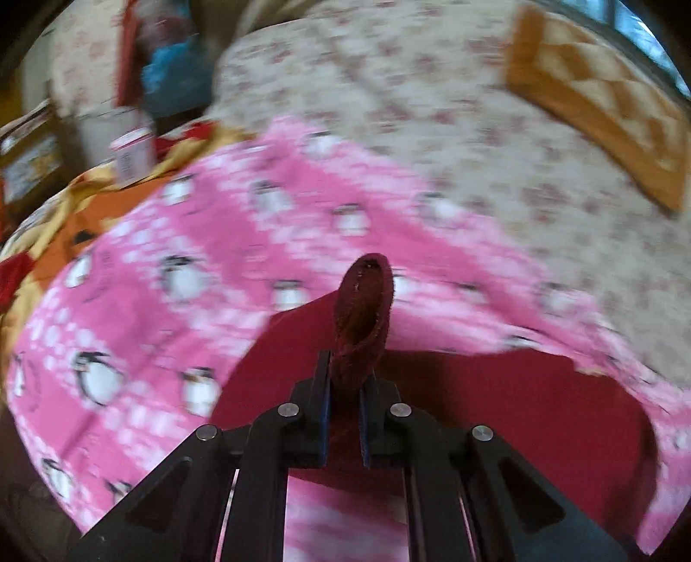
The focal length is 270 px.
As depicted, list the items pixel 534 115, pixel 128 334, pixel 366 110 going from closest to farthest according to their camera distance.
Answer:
pixel 128 334 → pixel 534 115 → pixel 366 110

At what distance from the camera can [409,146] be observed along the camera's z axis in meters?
0.34

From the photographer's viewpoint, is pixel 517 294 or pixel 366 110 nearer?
pixel 517 294

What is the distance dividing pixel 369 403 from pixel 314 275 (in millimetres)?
238

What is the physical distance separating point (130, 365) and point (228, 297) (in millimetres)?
125

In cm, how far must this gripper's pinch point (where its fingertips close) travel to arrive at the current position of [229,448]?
7.6

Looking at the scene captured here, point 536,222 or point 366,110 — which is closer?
point 536,222

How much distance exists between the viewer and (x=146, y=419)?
16.1 centimetres

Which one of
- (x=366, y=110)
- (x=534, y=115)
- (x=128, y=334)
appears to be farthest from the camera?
(x=366, y=110)

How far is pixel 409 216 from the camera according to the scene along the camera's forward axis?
32.4cm

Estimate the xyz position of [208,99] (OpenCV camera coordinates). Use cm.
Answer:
(-38.4, -53.6, 52.9)

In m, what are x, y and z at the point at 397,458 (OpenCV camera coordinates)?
(0.015, 0.049, 0.065)

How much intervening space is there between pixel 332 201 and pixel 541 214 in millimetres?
297

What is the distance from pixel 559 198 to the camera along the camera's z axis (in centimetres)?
26.6

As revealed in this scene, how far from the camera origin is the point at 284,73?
362 millimetres

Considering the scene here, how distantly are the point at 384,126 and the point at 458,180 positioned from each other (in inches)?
5.50

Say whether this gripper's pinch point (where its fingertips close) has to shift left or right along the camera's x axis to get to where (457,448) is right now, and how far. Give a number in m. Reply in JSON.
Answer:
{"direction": "right", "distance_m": 0.033}

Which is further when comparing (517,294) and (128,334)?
(517,294)

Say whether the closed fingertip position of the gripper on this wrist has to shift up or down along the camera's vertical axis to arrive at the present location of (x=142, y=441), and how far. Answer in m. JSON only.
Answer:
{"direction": "down", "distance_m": 0.092}

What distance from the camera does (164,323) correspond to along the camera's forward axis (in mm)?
209

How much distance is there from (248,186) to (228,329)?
166mm

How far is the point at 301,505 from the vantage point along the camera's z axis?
0.454 ft

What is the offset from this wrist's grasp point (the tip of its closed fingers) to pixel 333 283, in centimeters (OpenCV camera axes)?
(-1.4, -4.3, 18.3)

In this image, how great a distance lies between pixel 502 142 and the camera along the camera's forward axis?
0.940 feet

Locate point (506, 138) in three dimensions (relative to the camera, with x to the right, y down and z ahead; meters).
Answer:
(0.228, -0.216, 0.281)

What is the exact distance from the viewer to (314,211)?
337 millimetres

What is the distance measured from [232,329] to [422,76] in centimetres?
43.2
